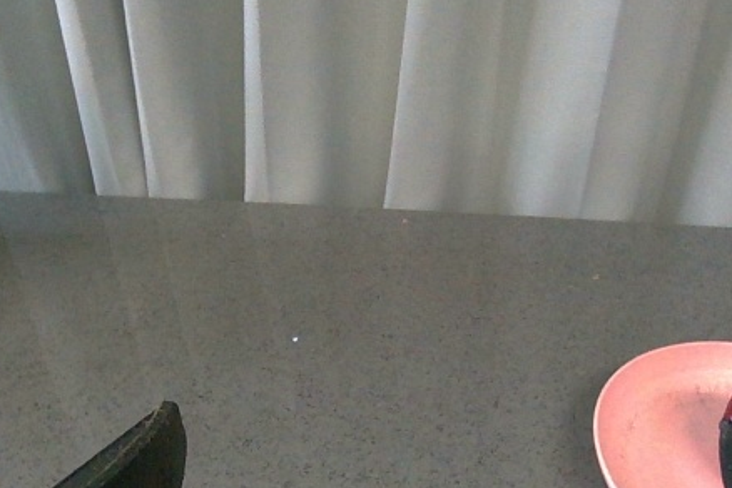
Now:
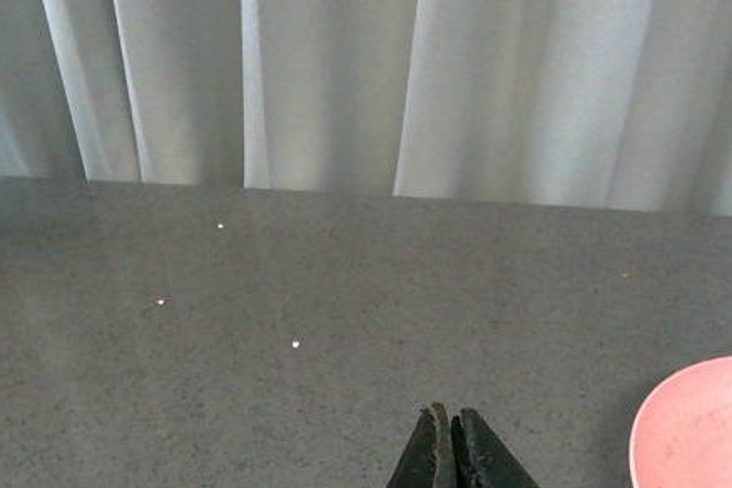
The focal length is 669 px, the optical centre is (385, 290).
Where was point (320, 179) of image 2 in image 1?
[315, 193]
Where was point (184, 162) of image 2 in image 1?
[189, 179]
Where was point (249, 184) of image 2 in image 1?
[250, 198]
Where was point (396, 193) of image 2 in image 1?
[386, 205]
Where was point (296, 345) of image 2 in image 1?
[295, 339]
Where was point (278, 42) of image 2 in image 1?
[277, 67]
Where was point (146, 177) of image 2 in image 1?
[153, 193]
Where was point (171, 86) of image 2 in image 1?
[178, 107]
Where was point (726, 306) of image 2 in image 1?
[687, 303]
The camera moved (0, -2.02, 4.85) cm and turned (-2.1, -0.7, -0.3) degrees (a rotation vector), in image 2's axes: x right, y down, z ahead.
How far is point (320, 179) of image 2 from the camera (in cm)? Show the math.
In image 1: (315, 193)
Lens distortion: small
Without the rotation = (315, 193) rotated by (2.1, 0.7, 0.3) degrees = (323, 168)
Shift in y = 168 - 179 = -11 px
Pixels from centre = 168 - 290 = -122 px
Depth = (focal length * move down - pixels from centre * move ahead) / shift = (669 * (-2.02) - (-122) * 4.85) / (-11) = (-1351.38 - (-591.7)) / (-11) = -759.68 / (-11) = 69.1 cm
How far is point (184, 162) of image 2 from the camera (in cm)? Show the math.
In image 1: (189, 179)
Lens distortion: small
Without the rotation = (189, 179) rotated by (2.1, 0.7, 0.3) degrees = (197, 153)
Shift in x = 197 - 184 = 13 px
Pixels from centre = 197 - 385 = -188 px
Depth = (focal length * move right - pixels from centre * move ahead) / shift = (669 * 0 - (-188) * 4.85) / 13 = (0 - (-911.8)) / 13 = 911.8 / 13 = 70.1 cm
